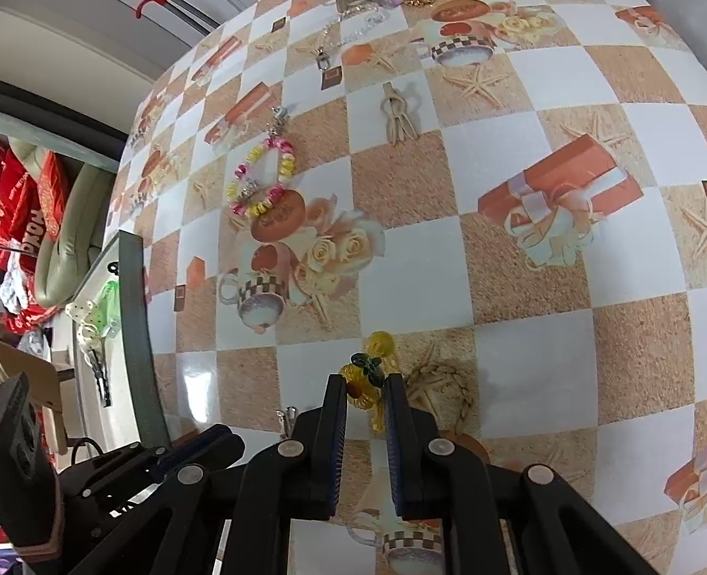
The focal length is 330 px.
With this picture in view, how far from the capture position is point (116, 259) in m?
0.36

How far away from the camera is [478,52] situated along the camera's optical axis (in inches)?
7.40

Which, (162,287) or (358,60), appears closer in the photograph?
(358,60)

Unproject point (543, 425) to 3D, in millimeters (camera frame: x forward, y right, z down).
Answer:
(139, 98, 71)

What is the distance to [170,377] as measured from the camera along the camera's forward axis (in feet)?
0.91

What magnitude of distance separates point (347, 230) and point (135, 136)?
1.675 feet

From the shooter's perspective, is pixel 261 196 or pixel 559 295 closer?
pixel 559 295

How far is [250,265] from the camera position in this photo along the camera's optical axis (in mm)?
247

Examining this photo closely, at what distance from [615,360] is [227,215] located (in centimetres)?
30.1

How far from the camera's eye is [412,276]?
7.33 inches

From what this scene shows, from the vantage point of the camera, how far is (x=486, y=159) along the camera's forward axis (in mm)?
176

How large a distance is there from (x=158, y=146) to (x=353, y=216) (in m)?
0.37

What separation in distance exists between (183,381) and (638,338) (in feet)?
1.13

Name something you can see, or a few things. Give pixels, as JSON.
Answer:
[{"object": "yellow cord bracelet", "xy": [380, 360]}]

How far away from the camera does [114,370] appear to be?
0.34 meters

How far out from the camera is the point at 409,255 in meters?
0.19

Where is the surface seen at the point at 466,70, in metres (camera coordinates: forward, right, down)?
(0.191, 0.080, -0.159)

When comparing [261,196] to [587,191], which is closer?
[587,191]
